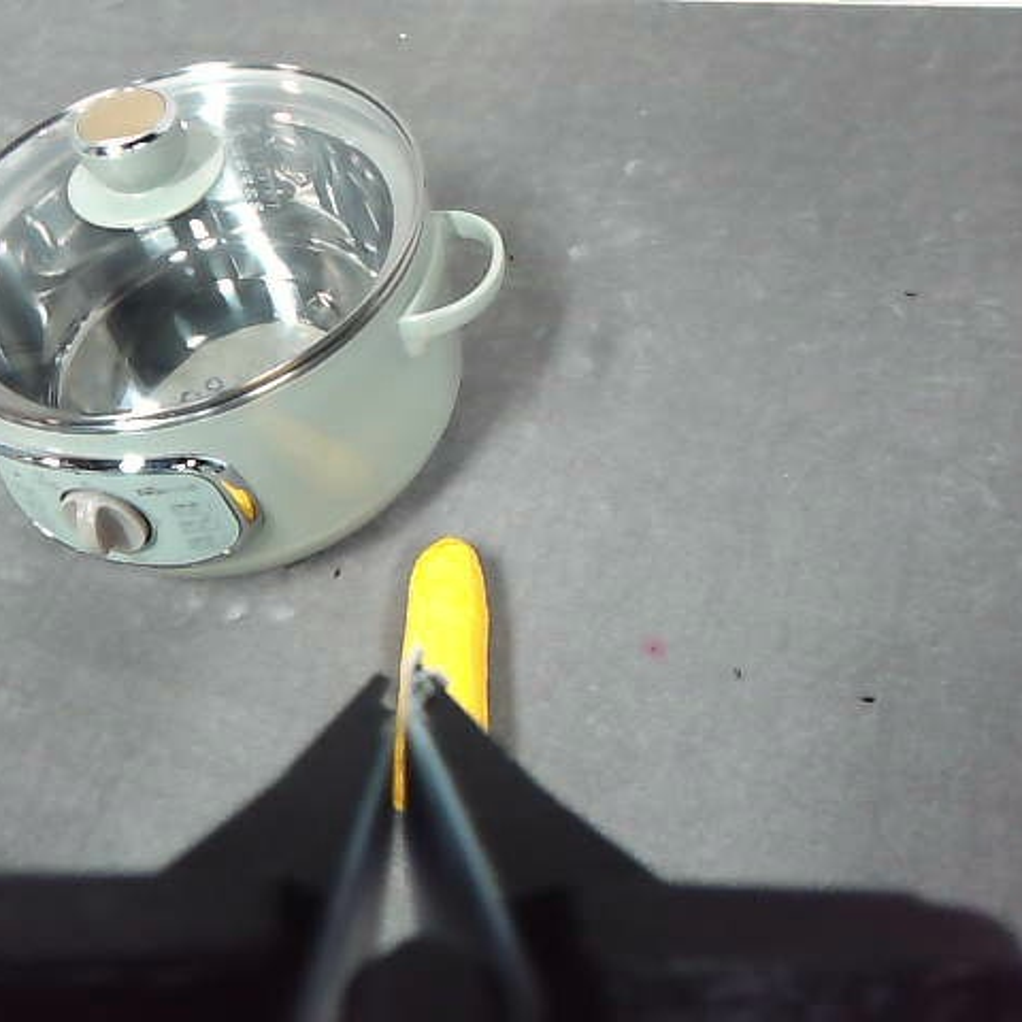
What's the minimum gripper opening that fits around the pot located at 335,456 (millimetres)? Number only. 239
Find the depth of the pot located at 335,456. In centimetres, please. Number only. 41.8
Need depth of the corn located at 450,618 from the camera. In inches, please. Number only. 16.4
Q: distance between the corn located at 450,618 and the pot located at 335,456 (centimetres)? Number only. 8.7
